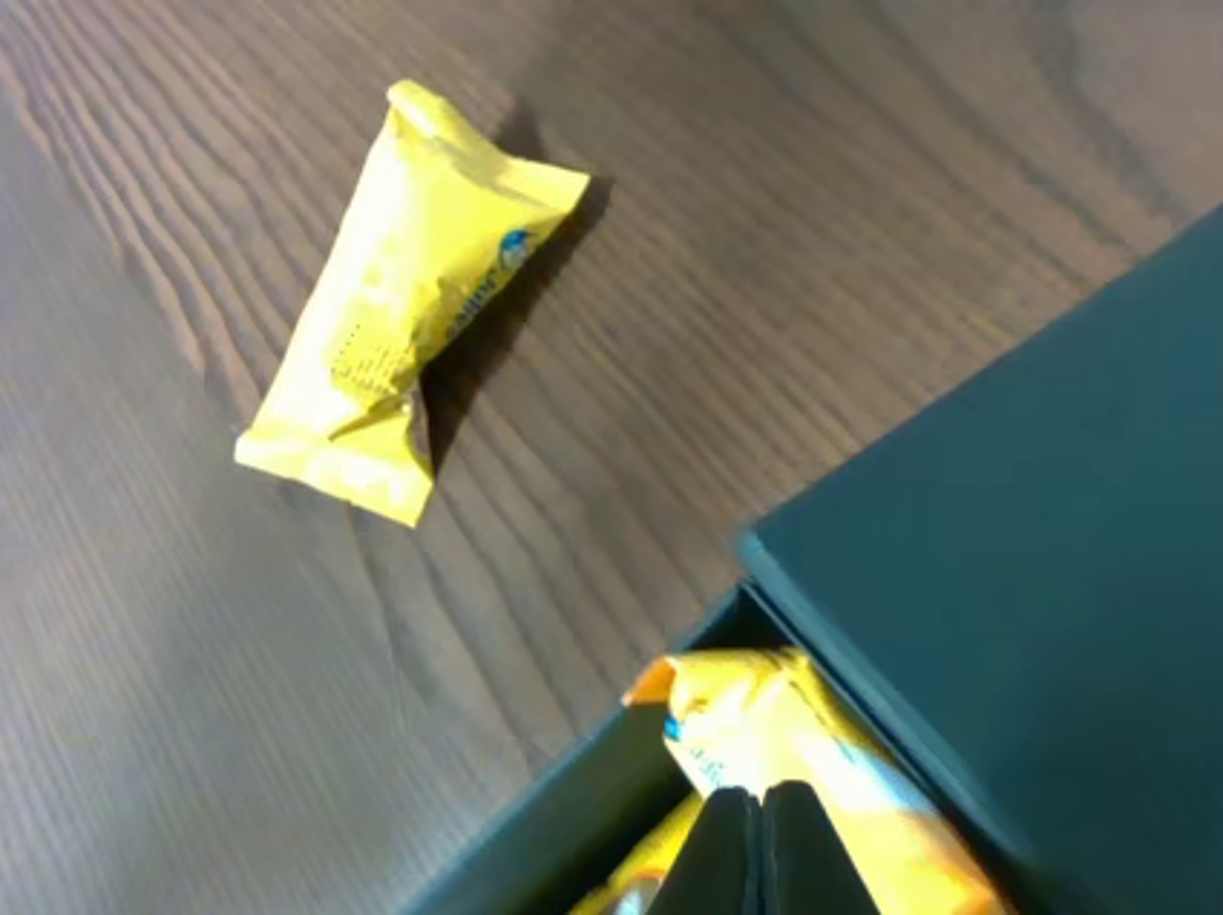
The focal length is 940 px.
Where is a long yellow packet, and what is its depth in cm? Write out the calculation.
Pixel: (458, 205)
Edges: (333, 493), (485, 142)
Apparent size = √((485 - 333)² + (493 - 142)²) = 382 px
Physical size ≈ 11.2 cm
Depth = focal length × physical size / apparent size = 940 × 11.2 / 382 = 27.6 cm
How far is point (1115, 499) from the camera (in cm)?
14.7
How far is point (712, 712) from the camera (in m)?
0.14
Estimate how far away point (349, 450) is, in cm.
26.5
